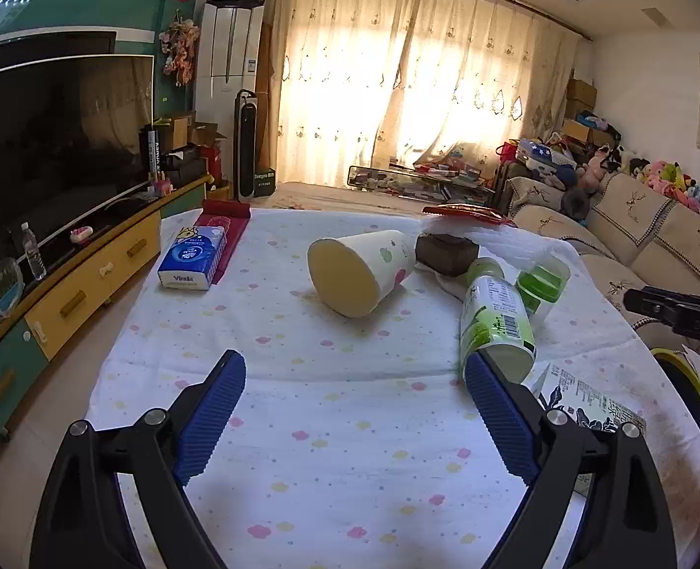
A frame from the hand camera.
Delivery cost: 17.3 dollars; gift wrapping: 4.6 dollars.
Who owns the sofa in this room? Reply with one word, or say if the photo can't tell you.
Unknown

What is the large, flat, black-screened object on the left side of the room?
A television

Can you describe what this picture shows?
Two gripper fingers reach over a table covered with a patterned white cloth and holding various items, in a living room with a television, curtains and a sofa.

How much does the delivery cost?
17.3 dollars

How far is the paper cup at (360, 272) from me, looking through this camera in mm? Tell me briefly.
231 millimetres from the camera.

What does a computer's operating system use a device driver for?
It uses a device driver to communicate with and control a piece of hardware.

